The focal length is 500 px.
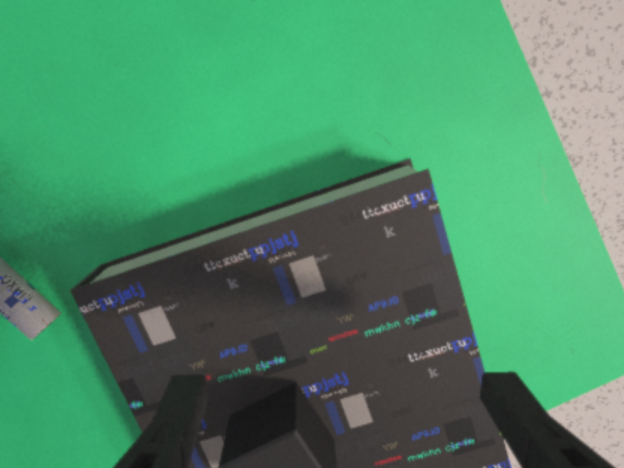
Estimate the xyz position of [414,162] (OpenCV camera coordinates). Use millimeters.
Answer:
(38, -26, 182)

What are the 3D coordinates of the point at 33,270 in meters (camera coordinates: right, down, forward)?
(-0.108, 0.014, 0.190)

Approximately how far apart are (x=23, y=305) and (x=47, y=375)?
0.040 m

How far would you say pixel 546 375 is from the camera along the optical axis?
207 millimetres

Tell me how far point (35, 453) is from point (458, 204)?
0.207m

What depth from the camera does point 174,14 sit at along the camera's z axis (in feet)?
0.548

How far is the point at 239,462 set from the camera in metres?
0.150

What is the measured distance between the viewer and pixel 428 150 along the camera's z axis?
18.1cm

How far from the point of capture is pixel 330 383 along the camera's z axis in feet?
0.574

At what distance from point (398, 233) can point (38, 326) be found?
0.445ft

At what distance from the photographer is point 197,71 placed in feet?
0.565

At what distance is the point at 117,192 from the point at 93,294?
0.132 ft

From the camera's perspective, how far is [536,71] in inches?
6.94

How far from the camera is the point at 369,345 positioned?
17.1 centimetres

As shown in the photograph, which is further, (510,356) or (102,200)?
(510,356)

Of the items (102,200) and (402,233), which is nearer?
(402,233)

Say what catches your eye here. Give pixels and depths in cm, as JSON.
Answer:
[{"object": "book", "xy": [329, 332], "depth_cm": 17.0}]

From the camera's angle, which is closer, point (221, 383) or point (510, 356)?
point (221, 383)
